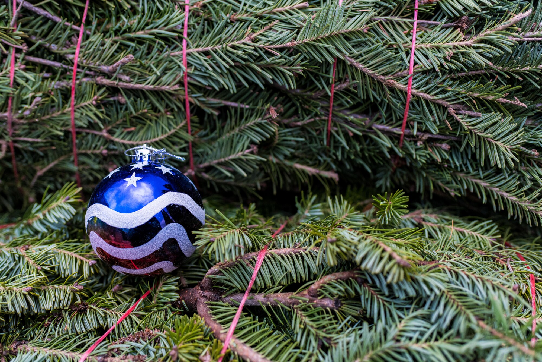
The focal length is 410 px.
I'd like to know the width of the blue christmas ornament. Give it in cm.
8.4 cm

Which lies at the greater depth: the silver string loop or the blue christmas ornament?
The silver string loop

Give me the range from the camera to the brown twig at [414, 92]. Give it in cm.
30.8 cm

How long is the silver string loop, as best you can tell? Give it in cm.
4.7 cm

